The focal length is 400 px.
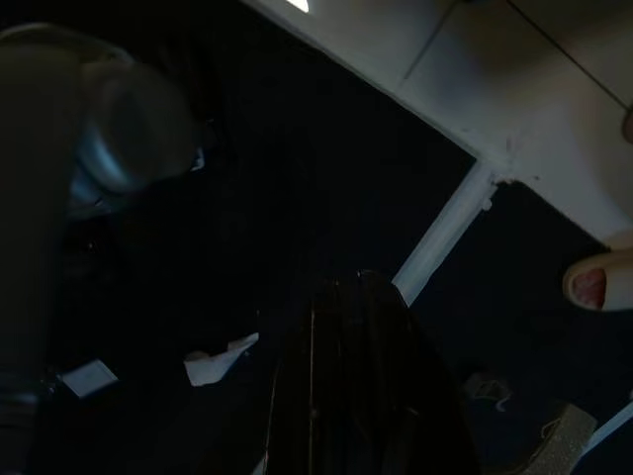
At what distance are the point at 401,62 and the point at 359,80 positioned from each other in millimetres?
67

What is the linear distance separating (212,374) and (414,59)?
0.625 m

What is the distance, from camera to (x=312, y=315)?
3.32 inches

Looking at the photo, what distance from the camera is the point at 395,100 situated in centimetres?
60.7

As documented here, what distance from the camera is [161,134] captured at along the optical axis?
26.3 centimetres

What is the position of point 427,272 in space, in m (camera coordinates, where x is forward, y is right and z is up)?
(0.681, 0.188, -0.067)

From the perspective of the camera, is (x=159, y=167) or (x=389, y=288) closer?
(x=389, y=288)

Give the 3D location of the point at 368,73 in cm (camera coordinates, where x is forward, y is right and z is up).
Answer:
(59.4, 7.7, 23.7)

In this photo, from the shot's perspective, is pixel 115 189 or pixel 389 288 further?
pixel 115 189

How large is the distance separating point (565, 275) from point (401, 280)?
301 millimetres

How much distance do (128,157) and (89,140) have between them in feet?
0.075

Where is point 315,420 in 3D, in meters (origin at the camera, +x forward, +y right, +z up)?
(0.064, 0.000, -0.030)

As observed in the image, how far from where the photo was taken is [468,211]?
0.654 m

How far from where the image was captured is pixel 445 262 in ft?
2.227

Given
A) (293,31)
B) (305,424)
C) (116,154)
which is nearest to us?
(305,424)

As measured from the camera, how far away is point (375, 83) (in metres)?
0.598

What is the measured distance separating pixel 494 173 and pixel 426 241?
0.153 m

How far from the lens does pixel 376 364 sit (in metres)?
0.071

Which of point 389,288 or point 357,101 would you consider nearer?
point 389,288

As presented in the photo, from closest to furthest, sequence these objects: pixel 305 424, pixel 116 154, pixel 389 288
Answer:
1. pixel 305 424
2. pixel 389 288
3. pixel 116 154

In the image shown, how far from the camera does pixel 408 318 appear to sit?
83 mm

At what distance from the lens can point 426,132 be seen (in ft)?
2.046
